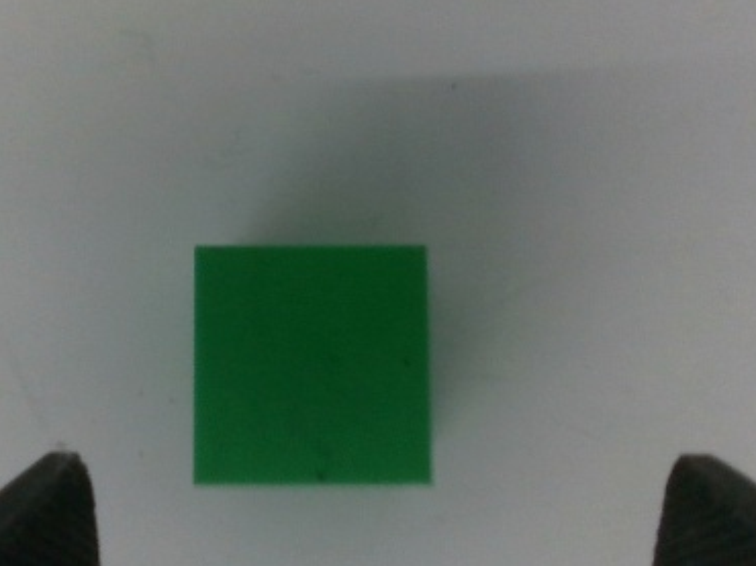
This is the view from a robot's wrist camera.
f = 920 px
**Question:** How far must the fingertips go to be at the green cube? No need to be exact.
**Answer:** 3 in

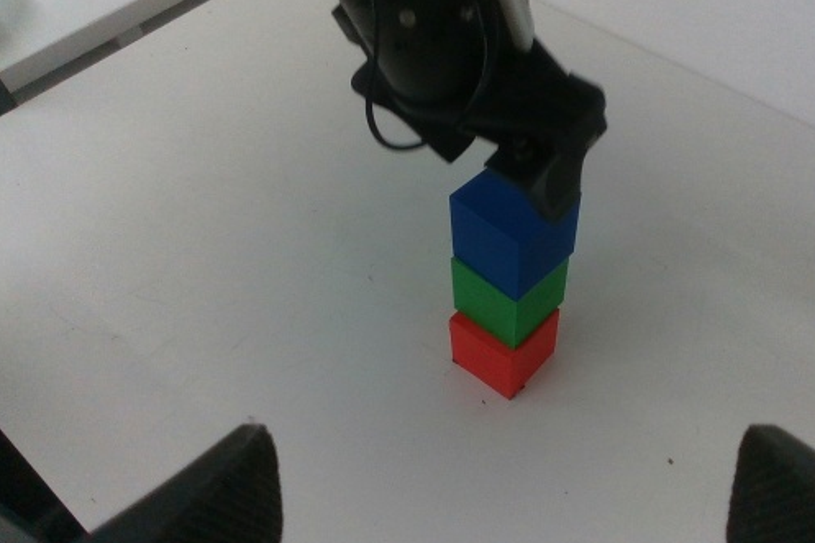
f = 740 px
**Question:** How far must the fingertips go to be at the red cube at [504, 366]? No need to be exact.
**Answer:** 13 in

